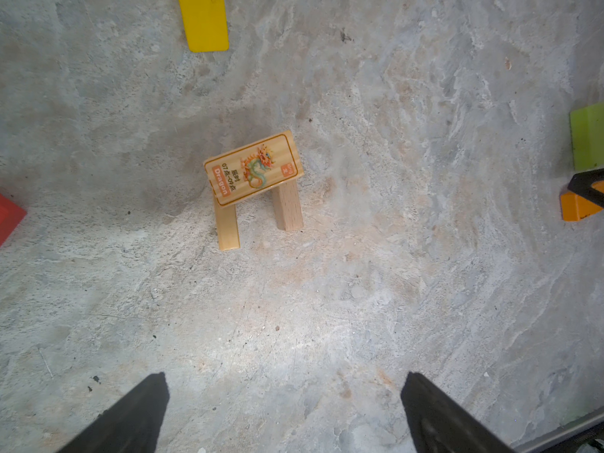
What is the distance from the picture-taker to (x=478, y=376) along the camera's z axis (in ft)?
0.940

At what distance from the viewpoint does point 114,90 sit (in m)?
0.175

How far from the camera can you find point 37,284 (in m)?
0.165

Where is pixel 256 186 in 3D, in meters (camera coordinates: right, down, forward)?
(-0.030, -0.023, 0.163)

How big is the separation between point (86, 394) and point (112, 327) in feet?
0.170

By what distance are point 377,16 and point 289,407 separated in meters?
0.330

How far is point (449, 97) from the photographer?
0.257 meters

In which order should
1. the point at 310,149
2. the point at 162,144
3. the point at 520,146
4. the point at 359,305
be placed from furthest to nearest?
the point at 520,146, the point at 359,305, the point at 310,149, the point at 162,144

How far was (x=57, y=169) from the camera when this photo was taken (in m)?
0.166

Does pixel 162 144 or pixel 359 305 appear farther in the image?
pixel 359 305

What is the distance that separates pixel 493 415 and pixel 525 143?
285 mm

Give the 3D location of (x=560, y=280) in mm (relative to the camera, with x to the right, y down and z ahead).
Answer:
(300, 60, 314)

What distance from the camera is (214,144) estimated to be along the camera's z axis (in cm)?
19.6

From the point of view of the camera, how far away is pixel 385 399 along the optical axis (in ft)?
0.831

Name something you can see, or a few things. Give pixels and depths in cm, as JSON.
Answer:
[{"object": "wood block tower", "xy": [253, 173], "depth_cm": 16.2}]

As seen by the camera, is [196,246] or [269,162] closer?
[269,162]

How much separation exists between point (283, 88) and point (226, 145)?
0.064 meters

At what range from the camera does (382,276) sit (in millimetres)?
245
